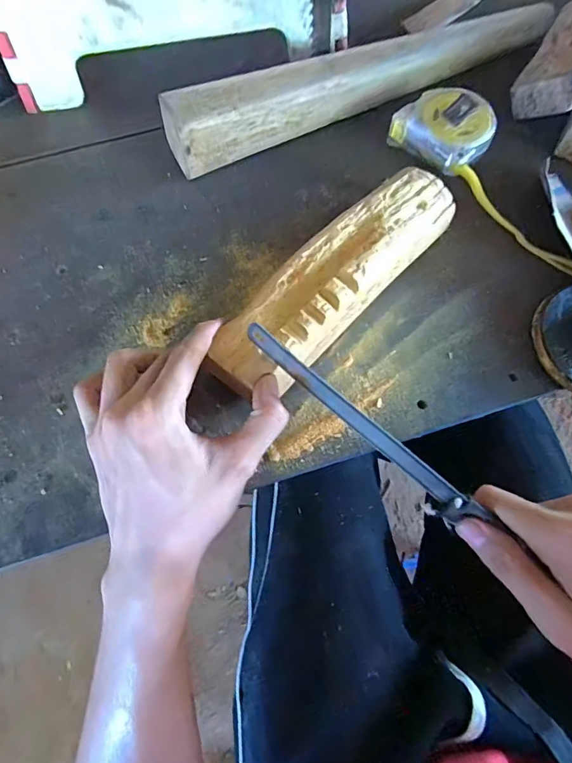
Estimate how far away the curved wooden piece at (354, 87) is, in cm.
37.5
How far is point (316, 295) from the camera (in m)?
0.287
